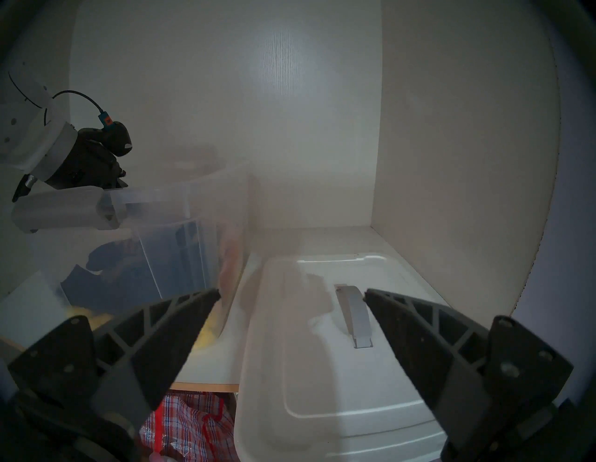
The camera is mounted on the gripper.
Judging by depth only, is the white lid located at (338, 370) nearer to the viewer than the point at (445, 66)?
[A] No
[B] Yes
B
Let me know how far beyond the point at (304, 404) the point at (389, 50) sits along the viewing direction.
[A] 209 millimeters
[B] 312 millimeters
B
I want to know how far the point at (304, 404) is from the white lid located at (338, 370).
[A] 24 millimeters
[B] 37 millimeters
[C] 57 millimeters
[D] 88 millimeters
C
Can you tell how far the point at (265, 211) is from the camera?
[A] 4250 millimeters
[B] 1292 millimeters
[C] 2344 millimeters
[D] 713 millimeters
D
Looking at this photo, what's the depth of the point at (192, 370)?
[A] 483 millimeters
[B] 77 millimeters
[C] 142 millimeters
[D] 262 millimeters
D
